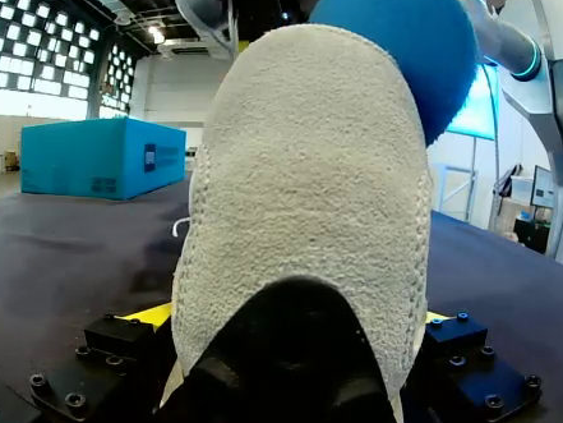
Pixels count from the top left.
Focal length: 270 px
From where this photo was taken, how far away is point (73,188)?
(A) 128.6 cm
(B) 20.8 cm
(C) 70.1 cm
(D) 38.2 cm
(D)
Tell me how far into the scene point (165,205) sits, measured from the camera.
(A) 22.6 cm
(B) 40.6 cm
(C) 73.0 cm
(B)
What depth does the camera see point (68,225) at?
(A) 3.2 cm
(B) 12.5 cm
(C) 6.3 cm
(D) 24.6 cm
(D)
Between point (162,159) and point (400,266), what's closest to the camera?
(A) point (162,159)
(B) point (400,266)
(B)
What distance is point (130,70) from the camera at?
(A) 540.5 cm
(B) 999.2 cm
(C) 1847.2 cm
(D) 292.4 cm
(A)
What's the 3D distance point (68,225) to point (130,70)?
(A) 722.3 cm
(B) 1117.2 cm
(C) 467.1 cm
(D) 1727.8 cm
(A)
